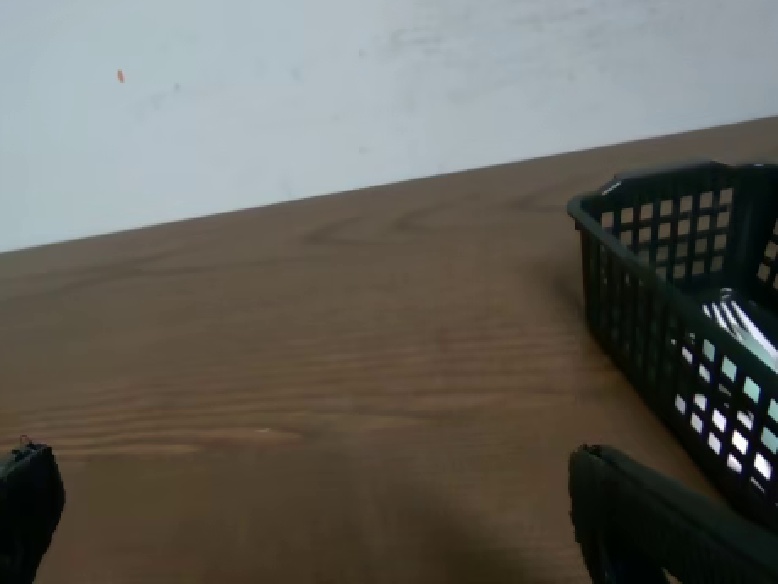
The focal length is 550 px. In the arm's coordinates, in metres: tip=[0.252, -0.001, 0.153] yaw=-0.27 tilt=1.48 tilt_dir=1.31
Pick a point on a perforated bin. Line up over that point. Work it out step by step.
Perforated bin: at (701, 229)
Going straight down, the gripper lands: below the image
Offset right in the image ≈ 0.238 m
Offset up in the image ≈ 0.254 m
Image right, in the arm's axes = (cos(yaw), sin(yaw)) = (cos(-0.27), sin(-0.27)) = (0.964, -0.267)
Image up, in the arm's axes = (-sin(yaw), cos(yaw)) = (0.267, 0.964)
Move = offset right × image right + offset up × image up = 0.238 × (0.964, -0.267) + 0.254 × (0.267, 0.964) = (0.297, 0.181) m
New position = tip + move = (0.252, -0.001) + (0.297, 0.181) = (0.549, 0.180) m
Distance to move = √(0.297² + 0.181²) = 0.348 m
Lined up before moving (within 0.02 m)? 0.348 ≥ 0.02, so no
